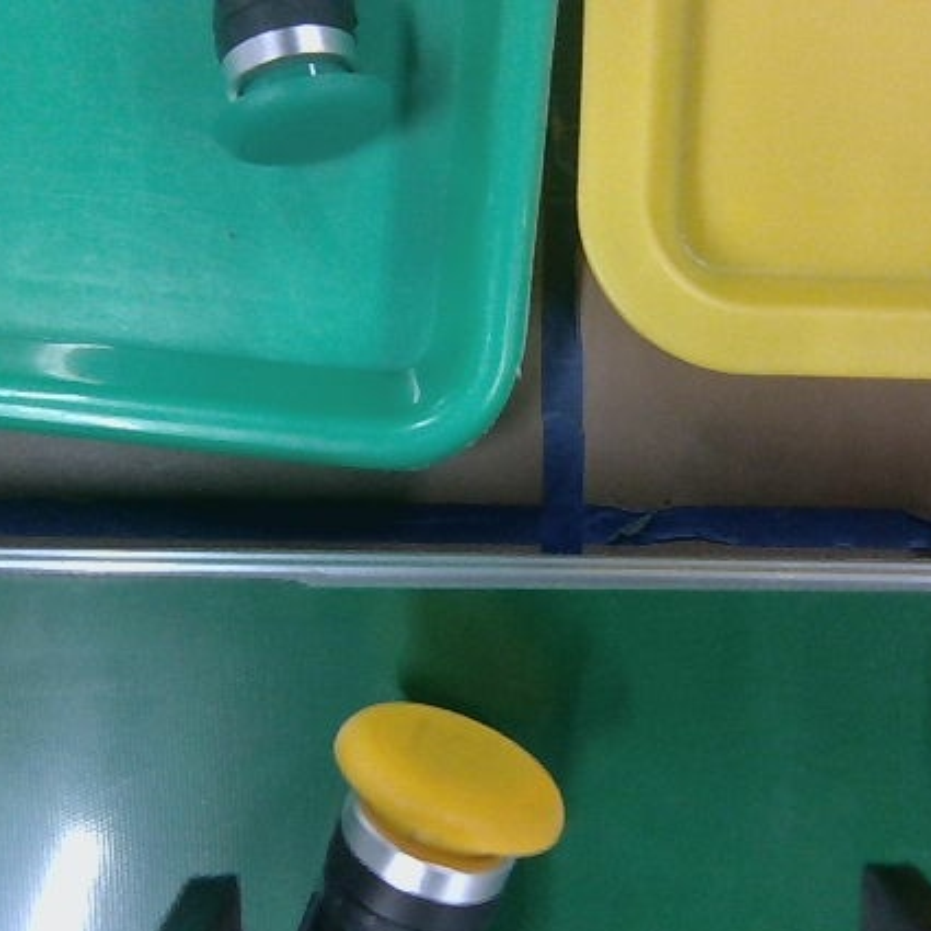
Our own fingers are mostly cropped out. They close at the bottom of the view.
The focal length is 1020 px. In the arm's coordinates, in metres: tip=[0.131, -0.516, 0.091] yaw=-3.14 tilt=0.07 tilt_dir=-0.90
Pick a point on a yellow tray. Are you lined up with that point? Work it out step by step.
Yellow tray: at (837, 187)
Spot straight below the gripper: (542, 871)
Offset right in the picture ≈ 0.071 m
Offset up in the picture ≈ 0.129 m
Picture right, in the arm's axes = (cos(yaw), sin(yaw)) = (cos(-3.14), sin(-3.14)) = (-1.000, -0.002)
Picture up, in the arm's axes = (-sin(yaw), cos(yaw)) = (0.002, -1.000)
Move = offset right × picture right + offset up × picture up = 0.071 × (-1.000, -0.002) + 0.129 × (0.002, -1.000) = (-0.071, -0.129) m
Goal = tip + move = (0.131, -0.516) + (-0.071, -0.129) = (0.060, -0.645) m
Distance to move = √((-0.071)² + (-0.129)²) = 0.147 m
Lined up (within 0.02 m)? 0.147 ≥ 0.02, so no
